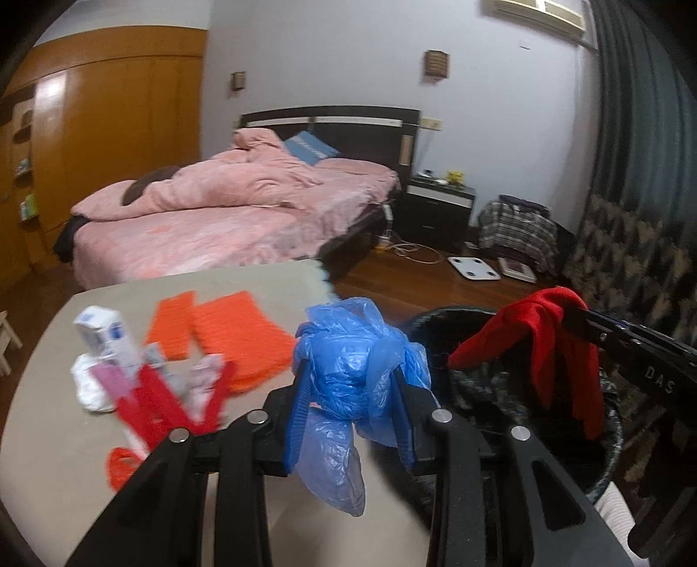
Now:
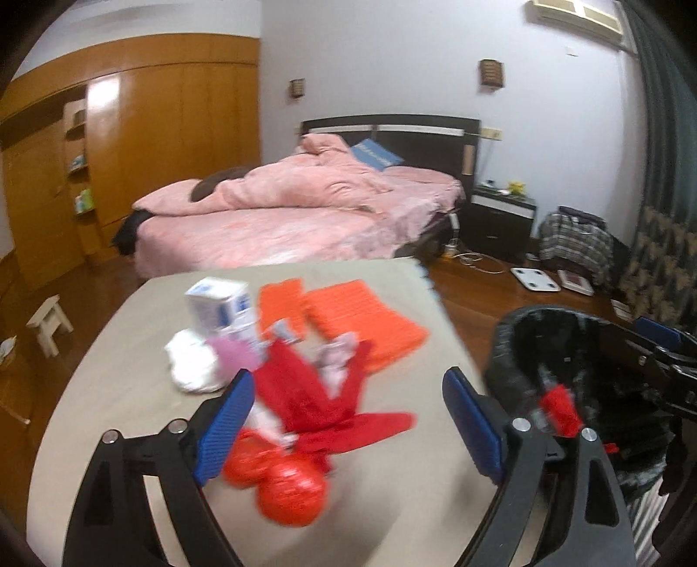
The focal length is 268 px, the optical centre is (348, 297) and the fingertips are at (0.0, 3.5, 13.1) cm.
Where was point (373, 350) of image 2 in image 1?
[239, 371]
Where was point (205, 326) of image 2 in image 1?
[94, 352]
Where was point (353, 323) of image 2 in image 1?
[231, 340]
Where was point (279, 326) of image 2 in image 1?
[150, 350]
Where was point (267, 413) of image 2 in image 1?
[134, 437]
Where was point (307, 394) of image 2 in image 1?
[166, 418]
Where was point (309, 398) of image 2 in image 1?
[167, 423]
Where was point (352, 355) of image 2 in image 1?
[218, 377]
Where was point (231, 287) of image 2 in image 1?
[106, 316]
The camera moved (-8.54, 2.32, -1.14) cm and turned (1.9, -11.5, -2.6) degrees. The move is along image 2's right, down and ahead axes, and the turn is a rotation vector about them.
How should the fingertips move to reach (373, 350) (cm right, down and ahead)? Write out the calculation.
Match in image 1: (239, 371)
Lens distortion: too large to triangulate
Depth ~ 28.0 cm
Right of the camera ~ 2.6 cm
Down from the camera ~ 5.7 cm
Offset = (right, down, depth) - fingertips = (2.6, 5.7, 28.0) - (0.0, 3.5, 13.1) = (2.6, 2.2, 14.9) cm
Between the fingers? no
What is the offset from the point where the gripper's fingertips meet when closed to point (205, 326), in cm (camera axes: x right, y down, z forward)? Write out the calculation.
Match in image 1: (94, 352)
Lens distortion: too large to triangulate
Depth ~ 23.8 cm
Right of the camera ~ -14.2 cm
Down from the camera ~ 2.9 cm
Offset = (right, down, depth) - fingertips = (-14.2, 2.9, 23.8) - (0.0, 3.5, 13.1) = (-14.2, -0.6, 10.7) cm
Between the fingers? no
